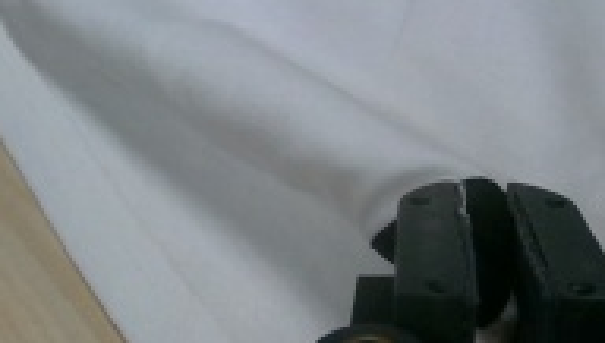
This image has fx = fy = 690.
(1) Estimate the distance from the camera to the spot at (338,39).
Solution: around 192 millimetres
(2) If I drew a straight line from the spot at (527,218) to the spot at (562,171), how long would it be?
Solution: around 72 millimetres
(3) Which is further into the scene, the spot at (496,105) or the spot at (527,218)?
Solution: the spot at (496,105)
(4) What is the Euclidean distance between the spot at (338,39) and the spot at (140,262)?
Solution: around 79 millimetres
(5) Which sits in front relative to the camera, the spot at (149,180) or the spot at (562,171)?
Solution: the spot at (562,171)
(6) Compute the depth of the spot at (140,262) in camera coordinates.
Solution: around 172 millimetres
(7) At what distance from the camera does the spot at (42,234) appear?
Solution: around 185 millimetres
